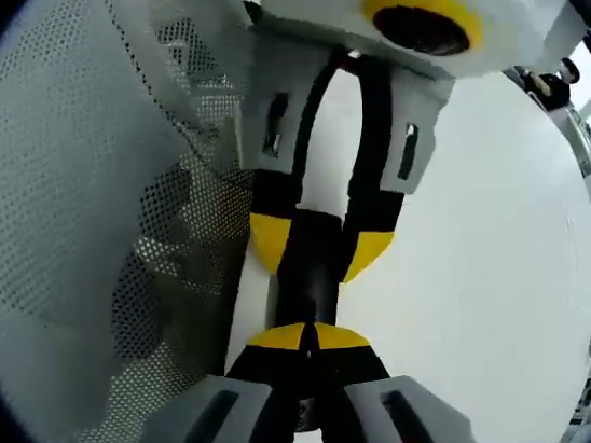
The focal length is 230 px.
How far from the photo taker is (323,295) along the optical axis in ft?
0.440

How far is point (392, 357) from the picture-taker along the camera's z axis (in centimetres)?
13.5

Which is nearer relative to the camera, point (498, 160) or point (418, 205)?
point (418, 205)

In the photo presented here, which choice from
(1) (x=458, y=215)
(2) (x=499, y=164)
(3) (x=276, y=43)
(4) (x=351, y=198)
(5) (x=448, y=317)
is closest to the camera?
(3) (x=276, y=43)

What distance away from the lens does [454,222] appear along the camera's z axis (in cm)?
17.4

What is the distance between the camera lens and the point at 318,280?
0.136 metres

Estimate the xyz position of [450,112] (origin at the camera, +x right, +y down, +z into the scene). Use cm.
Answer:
(20.5, -14.7, 22.7)

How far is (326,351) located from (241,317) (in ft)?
0.253

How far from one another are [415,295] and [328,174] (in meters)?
0.119

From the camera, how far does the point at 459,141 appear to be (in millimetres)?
210

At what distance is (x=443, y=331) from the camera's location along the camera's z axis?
142 mm

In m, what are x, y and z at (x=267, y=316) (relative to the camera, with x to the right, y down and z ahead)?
(-0.019, 0.063, 0.141)

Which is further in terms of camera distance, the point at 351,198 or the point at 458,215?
the point at 458,215

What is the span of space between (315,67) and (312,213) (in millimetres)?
95

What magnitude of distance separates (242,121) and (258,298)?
10.9 cm

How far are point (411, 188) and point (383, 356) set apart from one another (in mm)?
120

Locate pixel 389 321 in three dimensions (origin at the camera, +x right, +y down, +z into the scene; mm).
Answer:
(68, 74, 144)

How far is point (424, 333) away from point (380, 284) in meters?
0.059

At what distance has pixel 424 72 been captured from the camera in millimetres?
69

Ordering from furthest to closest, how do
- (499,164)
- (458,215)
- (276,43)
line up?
(499,164), (458,215), (276,43)

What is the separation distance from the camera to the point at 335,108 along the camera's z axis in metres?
0.204

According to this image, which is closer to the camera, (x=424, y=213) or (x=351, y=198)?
(x=351, y=198)

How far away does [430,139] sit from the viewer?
3.57 inches
